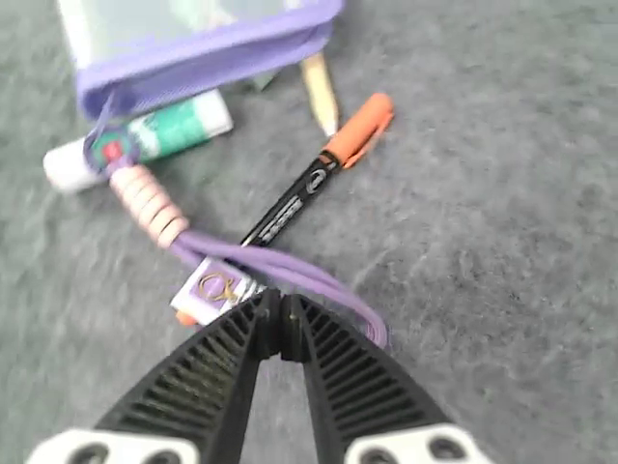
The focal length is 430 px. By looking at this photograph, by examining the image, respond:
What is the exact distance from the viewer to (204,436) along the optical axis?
0.261 feet

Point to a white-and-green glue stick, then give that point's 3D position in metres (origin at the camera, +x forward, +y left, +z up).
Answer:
[144, 141], at (0.195, 0.078, 0.041)

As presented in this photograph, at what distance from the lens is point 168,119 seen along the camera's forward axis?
19.8 centimetres

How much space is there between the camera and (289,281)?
0.650 feet

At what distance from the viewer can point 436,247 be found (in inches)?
8.06

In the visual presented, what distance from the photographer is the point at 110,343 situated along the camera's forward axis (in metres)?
0.189

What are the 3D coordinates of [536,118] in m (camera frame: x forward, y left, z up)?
(0.225, -0.112, 0.059)

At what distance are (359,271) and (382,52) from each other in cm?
12.0

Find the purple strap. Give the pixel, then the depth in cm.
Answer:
(290, 273), 18.7 cm

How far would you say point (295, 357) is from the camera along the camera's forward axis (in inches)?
4.84

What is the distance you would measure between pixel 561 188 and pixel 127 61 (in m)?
0.206

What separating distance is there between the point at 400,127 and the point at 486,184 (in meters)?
0.051

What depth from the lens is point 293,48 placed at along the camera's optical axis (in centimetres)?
19.6

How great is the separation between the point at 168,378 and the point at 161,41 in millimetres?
196

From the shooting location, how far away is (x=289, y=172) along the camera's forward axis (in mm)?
214

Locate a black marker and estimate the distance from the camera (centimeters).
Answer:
[307, 192], 20.4 centimeters

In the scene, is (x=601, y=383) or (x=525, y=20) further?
(x=525, y=20)

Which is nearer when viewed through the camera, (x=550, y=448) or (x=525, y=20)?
(x=550, y=448)

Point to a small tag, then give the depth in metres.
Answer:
(215,291), 0.177 metres

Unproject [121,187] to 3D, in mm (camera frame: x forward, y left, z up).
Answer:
(191, 86, 20)
